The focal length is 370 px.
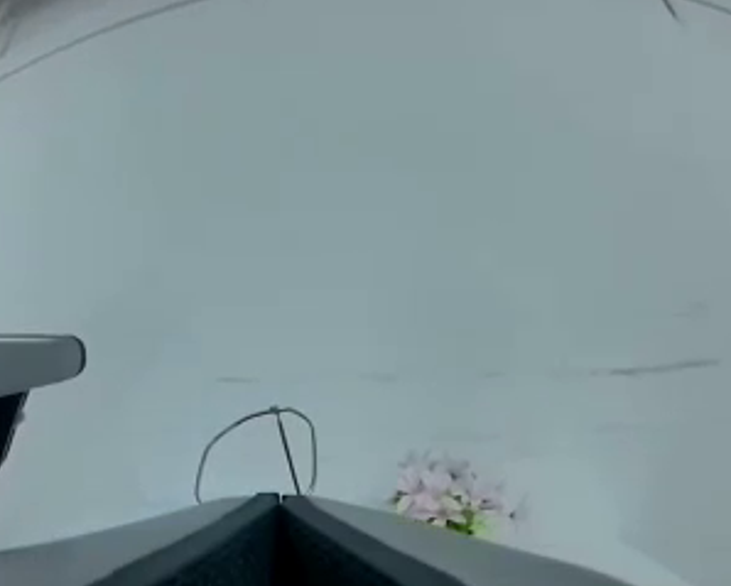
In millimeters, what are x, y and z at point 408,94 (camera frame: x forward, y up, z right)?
(746, 413, 100)

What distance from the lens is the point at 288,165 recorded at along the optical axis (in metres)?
0.72

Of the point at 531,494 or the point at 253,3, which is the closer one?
the point at 531,494

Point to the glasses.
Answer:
[261, 415]

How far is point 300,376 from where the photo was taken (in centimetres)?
62.8

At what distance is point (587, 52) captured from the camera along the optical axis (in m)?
0.77

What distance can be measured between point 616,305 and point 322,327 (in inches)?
21.24

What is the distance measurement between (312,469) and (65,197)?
0.86 metres

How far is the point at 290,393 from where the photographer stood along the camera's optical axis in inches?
24.44

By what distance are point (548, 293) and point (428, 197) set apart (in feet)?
0.90

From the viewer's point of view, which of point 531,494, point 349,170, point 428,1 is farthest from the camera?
point 428,1

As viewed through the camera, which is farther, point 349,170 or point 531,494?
point 349,170

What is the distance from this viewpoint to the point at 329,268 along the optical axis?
672 mm

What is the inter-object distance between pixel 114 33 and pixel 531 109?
1132 millimetres

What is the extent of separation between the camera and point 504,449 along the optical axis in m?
0.60

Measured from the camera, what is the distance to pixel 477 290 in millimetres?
660

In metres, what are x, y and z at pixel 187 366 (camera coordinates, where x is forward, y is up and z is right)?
(0.630, -0.137, -0.329)

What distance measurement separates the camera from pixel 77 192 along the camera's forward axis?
2.352ft
